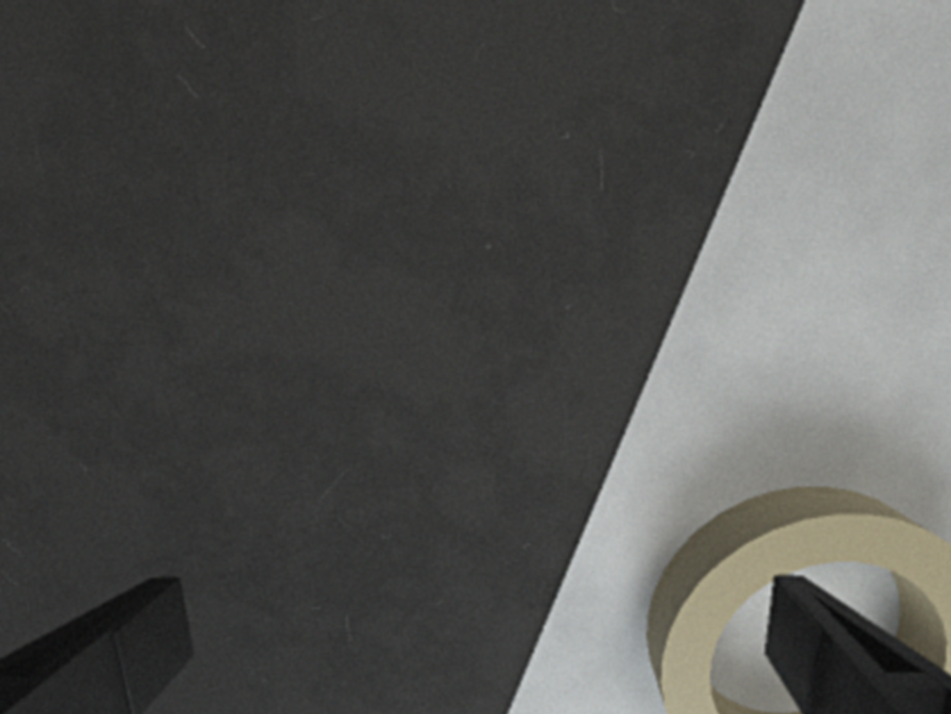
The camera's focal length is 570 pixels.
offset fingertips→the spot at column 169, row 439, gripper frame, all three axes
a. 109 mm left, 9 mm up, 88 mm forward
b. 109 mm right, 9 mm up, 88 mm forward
a.
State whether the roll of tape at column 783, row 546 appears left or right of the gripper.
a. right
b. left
a.
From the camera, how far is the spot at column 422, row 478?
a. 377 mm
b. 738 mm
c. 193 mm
c.
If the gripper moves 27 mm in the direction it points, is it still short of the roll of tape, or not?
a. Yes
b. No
a.
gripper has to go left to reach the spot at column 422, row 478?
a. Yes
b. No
a.
